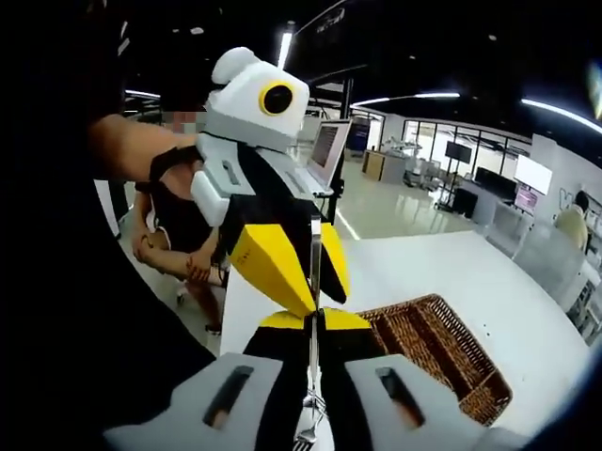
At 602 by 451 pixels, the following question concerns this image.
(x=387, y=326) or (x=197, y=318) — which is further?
(x=197, y=318)

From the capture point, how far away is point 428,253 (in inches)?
24.93

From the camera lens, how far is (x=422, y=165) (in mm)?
4941

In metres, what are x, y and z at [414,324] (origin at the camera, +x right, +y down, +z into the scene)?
(0.218, 0.226, 0.342)

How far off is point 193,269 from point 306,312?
0.702 meters

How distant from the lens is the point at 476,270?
0.540 m

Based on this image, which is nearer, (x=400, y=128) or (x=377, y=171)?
(x=377, y=171)

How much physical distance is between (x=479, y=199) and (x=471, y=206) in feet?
0.792

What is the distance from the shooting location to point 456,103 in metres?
3.639

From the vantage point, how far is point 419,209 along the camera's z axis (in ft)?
11.858

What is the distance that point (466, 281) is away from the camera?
0.491m

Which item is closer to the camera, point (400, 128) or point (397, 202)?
point (397, 202)

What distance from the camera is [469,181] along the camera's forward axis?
11.164 ft

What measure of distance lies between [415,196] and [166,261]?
4907 millimetres

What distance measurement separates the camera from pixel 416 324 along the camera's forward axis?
13.25 inches

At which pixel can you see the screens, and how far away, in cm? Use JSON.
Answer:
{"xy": [324, 150], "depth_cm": 72.1}

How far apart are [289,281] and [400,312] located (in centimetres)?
38.2

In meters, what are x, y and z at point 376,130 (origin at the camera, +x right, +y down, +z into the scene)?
(2.159, -2.992, 5.967)
